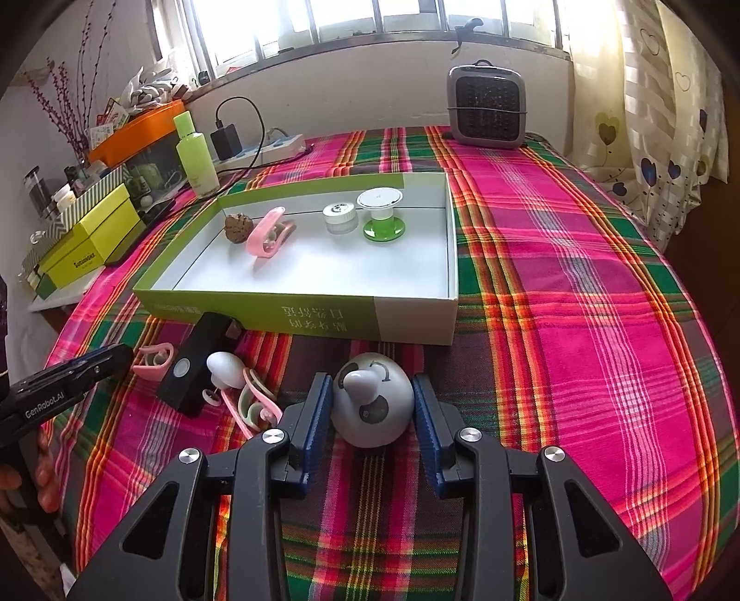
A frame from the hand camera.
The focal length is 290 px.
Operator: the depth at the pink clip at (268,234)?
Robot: 219 millimeters
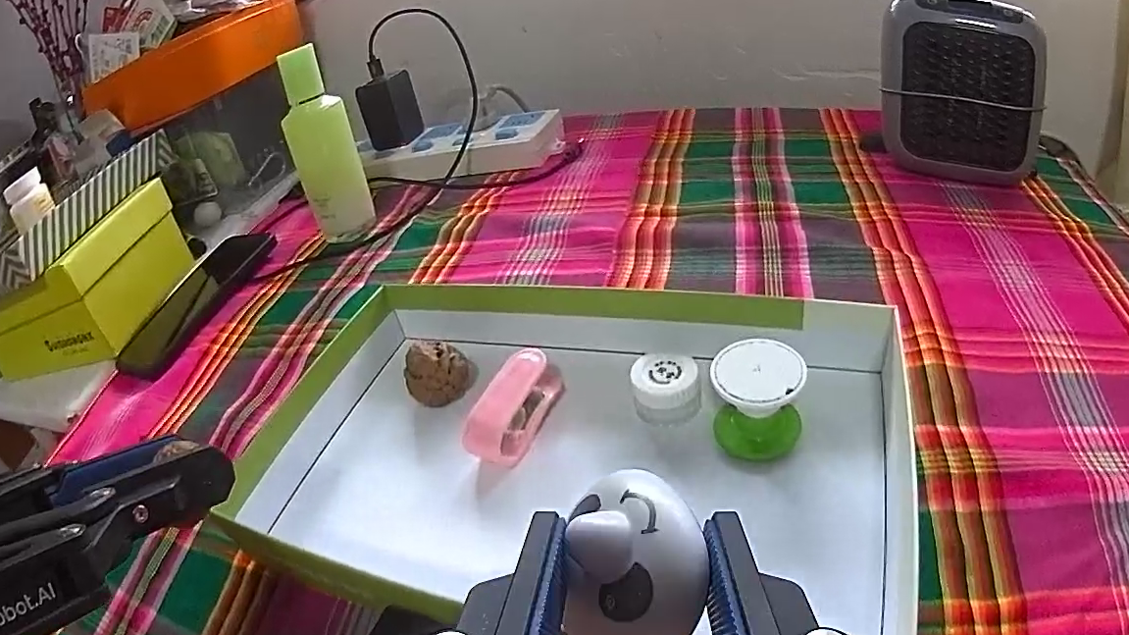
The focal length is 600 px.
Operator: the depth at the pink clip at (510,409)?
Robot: 224 millimeters
